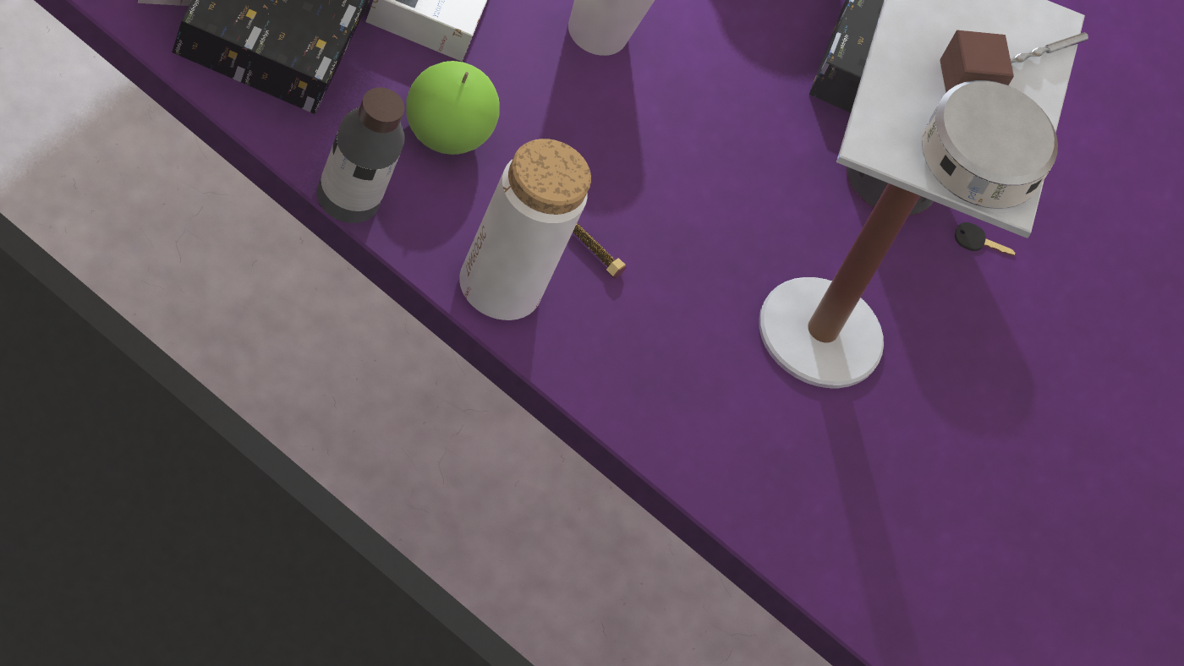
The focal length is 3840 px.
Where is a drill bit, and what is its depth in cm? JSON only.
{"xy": [1051, 47], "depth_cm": 260.0}
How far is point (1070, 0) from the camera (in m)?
3.072
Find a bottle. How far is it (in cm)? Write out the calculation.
Pixel: (363, 157)
Edges: (333, 143), (394, 166)
Apparent size = √((394 − 333)² + (166 − 143)²) = 65 px
True size ≈ 4.6 cm
Distance from the camera = focal length × true size / apparent size = 3840 × 4.6 / 65 = 271.8 cm
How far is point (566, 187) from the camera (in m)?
2.632
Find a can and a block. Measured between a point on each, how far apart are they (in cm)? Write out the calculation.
Can: pixel (989, 144), depth ≈ 249.6 cm
Block: pixel (976, 58), depth ≈ 253.5 cm
Gap across the image ≈ 5.9 cm
Depth gap = 253.5 − 249.6 = 3.9 cm
Straight-line distance = √(gap across the image² + depth gap²) = √(5.9² + 3.9²) = 7.1 cm
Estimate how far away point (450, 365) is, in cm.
358.4
